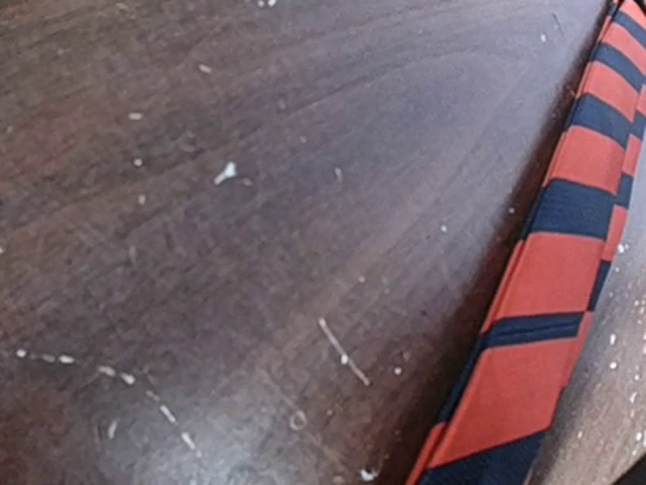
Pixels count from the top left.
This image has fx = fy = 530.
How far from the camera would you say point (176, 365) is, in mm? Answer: 89 millimeters
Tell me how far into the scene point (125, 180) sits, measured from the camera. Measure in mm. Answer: 91 millimeters
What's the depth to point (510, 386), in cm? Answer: 12.2 centimeters
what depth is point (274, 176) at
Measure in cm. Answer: 10.9 centimeters
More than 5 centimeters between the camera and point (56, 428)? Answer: yes
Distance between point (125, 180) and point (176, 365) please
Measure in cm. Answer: 3.4 centimeters
